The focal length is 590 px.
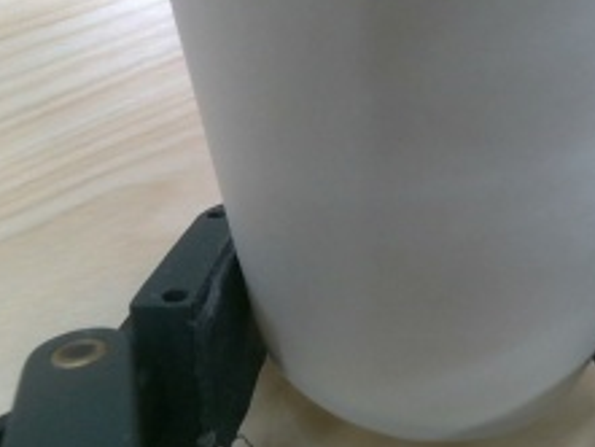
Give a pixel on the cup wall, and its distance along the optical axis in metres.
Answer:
(469,133), 0.043 metres

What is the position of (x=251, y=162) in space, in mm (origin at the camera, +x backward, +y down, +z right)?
(-55, -6, -4)

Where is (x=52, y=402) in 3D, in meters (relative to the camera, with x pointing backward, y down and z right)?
(-0.059, 0.017, -0.023)

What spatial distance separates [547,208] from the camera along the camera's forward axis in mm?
48

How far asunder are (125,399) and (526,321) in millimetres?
41

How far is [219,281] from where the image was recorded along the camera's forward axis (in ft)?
0.250

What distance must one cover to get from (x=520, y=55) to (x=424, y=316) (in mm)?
32

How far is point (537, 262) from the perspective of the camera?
0.053 meters

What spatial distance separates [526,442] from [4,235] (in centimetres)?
11.7

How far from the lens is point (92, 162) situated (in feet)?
0.469

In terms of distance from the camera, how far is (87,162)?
14.3 centimetres

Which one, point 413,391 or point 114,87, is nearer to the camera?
point 413,391

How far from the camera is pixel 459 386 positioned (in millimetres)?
71

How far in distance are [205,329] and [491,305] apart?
0.032 meters

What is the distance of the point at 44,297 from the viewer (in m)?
0.127

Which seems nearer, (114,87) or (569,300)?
(569,300)

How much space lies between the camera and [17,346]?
0.123 m
